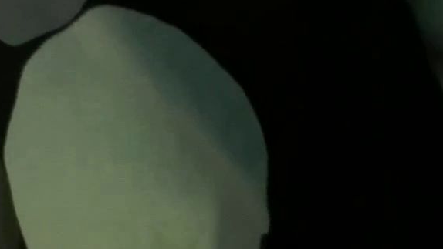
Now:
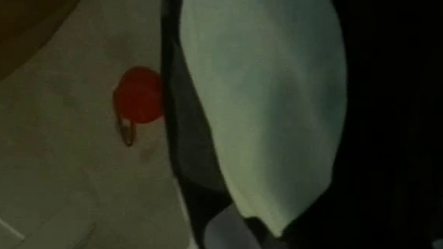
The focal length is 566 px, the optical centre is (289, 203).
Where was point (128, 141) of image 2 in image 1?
hidden
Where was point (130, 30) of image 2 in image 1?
hidden
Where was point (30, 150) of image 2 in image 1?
out of view
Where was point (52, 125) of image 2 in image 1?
out of view
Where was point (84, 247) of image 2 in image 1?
out of view
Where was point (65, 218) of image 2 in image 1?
out of view
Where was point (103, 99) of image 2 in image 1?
out of view
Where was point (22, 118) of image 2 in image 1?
out of view
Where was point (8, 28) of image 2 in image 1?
out of view
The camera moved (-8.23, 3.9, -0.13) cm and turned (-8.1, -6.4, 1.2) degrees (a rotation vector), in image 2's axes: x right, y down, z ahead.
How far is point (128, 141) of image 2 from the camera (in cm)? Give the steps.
In image 1: hidden, so can't triangulate
Depth by eye ~ 136.4 cm
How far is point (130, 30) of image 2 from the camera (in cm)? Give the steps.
In image 1: hidden, so can't triangulate
Depth by eye ~ 117.6 cm
